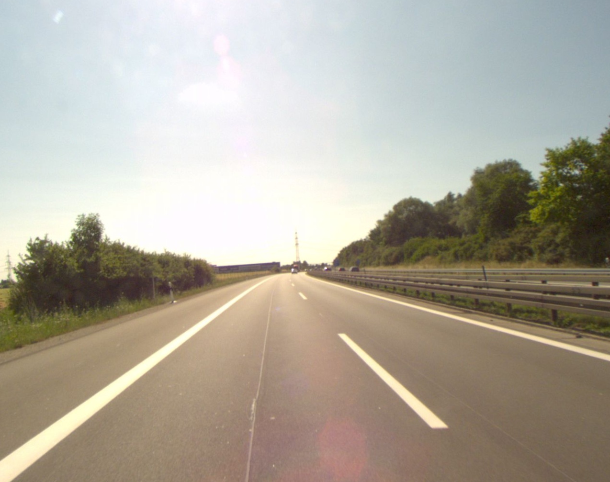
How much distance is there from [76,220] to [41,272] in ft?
15.6

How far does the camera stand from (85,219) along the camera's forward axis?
2046 cm

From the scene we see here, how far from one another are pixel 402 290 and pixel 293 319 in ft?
29.5

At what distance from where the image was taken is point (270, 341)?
32.5ft

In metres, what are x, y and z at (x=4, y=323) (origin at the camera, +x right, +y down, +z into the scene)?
(-9.51, 2.59, 12.74)

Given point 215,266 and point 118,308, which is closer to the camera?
point 118,308

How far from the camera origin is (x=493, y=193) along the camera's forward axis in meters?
58.4

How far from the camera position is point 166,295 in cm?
2560

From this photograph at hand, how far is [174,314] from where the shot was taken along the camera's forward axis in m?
16.7

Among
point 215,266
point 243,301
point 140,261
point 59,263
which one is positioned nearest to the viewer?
point 59,263

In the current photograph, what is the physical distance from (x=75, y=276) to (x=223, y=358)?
464 inches

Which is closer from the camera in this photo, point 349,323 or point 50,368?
point 50,368

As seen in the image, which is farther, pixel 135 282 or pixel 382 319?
pixel 135 282

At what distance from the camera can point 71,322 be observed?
1394 centimetres

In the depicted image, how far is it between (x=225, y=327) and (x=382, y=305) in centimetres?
858

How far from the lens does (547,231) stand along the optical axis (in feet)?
145

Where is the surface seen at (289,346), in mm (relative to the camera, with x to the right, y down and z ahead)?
(-388, 2248, 9055)

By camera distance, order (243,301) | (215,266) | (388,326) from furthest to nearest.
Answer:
(215,266) → (243,301) → (388,326)

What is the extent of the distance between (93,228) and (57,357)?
521 inches

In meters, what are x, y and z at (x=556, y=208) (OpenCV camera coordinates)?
(20.56, -2.51, 38.51)

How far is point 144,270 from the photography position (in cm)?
2466

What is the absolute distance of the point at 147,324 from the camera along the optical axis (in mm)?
13451

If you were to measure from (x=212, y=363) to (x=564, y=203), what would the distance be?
133 feet
